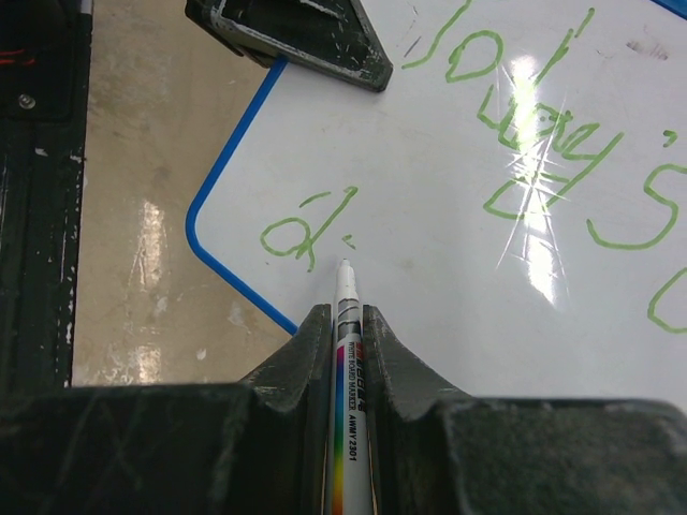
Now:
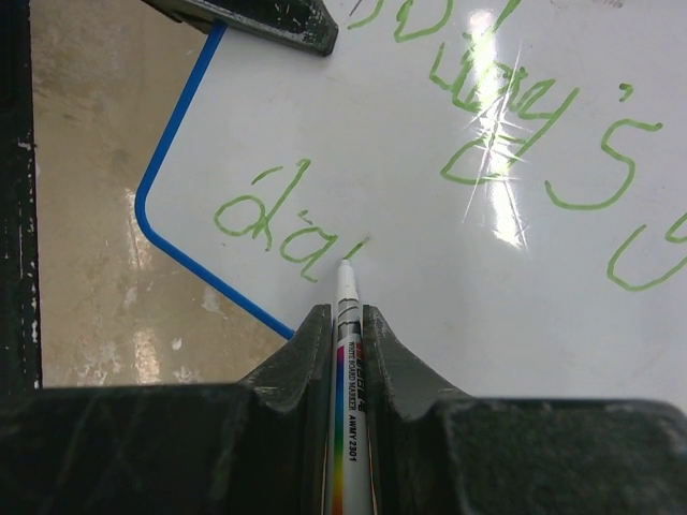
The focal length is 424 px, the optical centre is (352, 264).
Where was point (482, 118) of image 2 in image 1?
[526, 156]
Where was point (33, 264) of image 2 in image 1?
[73, 269]
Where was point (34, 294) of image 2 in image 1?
[72, 297]
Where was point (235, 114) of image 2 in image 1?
[292, 138]
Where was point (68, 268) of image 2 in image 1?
[104, 275]
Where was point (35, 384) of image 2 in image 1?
[65, 384]
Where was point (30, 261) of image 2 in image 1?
[71, 266]
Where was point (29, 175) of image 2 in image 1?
[77, 186]
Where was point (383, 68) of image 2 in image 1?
[433, 104]
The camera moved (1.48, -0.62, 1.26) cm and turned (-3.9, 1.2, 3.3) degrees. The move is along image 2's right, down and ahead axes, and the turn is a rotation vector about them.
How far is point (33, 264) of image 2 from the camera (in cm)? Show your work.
Match in image 1: (73, 269)
Lens distortion: small
Without the rotation = (73, 269) rotated by (3.9, -1.2, -3.3) degrees = (60, 257)
Parallax in x = 60 − 33 = 27 px
Pixels from centre = 60 − 352 = -292 px
Depth = (focal length × move right − pixels from centre × move ahead) / parallax = (424 × 1.48 − (-292) × 1.26) / 27 = (627.52 − (-367.92)) / 27 = 995.44 / 27 = 36.9 cm
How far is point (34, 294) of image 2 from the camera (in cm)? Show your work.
Match in image 1: (72, 297)
Lens distortion: small
Without the rotation = (72, 297) rotated by (3.9, -1.2, -3.3) degrees = (62, 285)
Parallax in x = 62 − 34 = 28 px
Pixels from centre = 62 − 352 = -290 px
Depth = (focal length × move right − pixels from centre × move ahead) / parallax = (424 × 1.48 − (-290) × 1.26) / 28 = (627.52 − (-365.4)) / 28 = 992.92 / 28 = 35.5 cm
